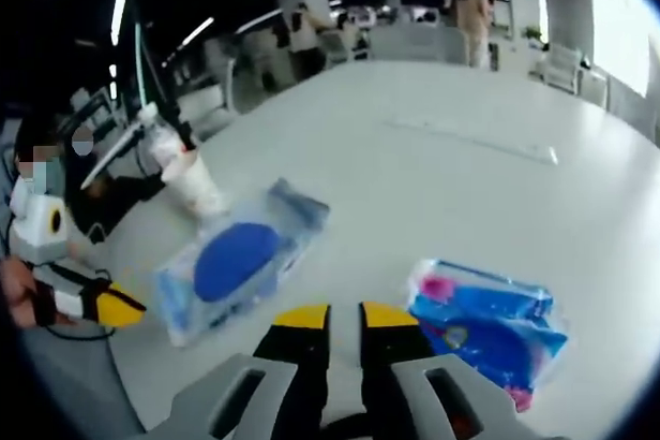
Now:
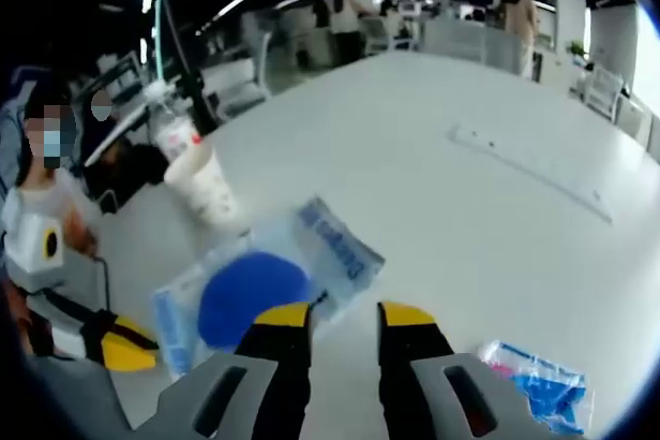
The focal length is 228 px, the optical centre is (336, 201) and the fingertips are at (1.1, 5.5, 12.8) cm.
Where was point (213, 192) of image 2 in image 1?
[202, 186]
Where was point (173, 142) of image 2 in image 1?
[165, 153]
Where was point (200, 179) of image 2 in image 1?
[191, 175]
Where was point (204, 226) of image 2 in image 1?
[194, 219]
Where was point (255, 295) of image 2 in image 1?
[239, 255]
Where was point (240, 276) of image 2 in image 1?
[226, 243]
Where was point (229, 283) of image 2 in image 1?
[218, 251]
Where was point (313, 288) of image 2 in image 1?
[281, 239]
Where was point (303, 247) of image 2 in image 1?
[273, 213]
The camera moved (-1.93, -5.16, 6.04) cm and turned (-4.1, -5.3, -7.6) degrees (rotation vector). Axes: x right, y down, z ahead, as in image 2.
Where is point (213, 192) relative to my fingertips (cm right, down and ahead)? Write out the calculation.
Match in image 1: (202, 186)
Lens distortion: too large to triangulate
Depth ≈ 20.9 cm
Right of the camera ≈ -12.6 cm
Down from the camera ≈ -0.9 cm
Offset = (right, down, depth) - fingertips = (-12.6, -0.9, 20.9) - (1.1, 5.5, 12.8) = (-13.7, -6.4, 8.1) cm
Between the fingers? no
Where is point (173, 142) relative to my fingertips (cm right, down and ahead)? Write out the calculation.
Match in image 1: (165, 153)
Lens distortion: too large to triangulate
Depth ≈ 21.3 cm
Right of the camera ≈ -19.5 cm
Down from the camera ≈ -7.1 cm
Offset = (right, down, depth) - fingertips = (-19.5, -7.1, 21.3) - (1.1, 5.5, 12.8) = (-20.6, -12.6, 8.5) cm
Between the fingers? no
